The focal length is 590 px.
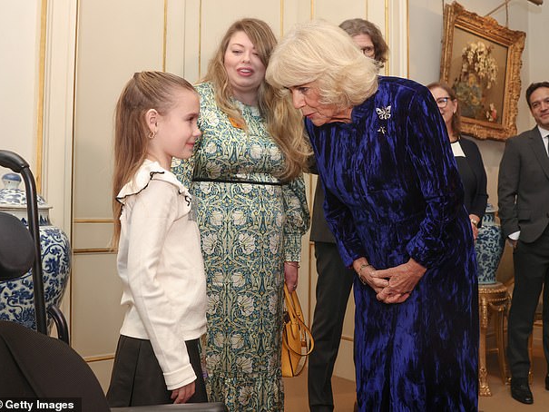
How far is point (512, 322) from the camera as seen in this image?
13.3ft

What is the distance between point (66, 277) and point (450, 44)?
3.55m

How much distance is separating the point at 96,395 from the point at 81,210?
8.12ft

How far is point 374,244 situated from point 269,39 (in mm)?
1138

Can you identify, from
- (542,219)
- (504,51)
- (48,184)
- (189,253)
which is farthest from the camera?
(504,51)

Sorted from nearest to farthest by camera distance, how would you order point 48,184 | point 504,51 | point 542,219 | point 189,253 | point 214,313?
point 189,253 → point 214,313 → point 48,184 → point 542,219 → point 504,51

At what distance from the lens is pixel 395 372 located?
1811mm

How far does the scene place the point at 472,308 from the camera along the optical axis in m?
1.84

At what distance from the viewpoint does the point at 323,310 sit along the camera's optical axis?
3.08 meters

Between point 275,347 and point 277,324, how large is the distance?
0.10 metres

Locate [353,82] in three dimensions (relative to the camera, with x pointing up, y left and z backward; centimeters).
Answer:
(37, -24, -176)

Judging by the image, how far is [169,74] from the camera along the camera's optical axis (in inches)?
73.9

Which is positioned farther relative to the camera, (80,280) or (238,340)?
(80,280)

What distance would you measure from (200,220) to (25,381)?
5.02 ft

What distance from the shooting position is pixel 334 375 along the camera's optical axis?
4314mm

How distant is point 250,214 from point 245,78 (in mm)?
590

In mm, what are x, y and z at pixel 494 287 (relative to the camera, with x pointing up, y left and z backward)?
(-578, -1563, -4160)

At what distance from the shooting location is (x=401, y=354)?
1803 mm

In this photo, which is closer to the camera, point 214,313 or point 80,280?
point 214,313

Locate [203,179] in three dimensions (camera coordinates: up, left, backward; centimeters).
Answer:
(11, 29, -241)

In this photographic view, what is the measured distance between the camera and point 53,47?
3006 mm

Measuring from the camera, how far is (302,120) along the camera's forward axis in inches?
103

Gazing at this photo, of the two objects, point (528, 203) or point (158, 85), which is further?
point (528, 203)
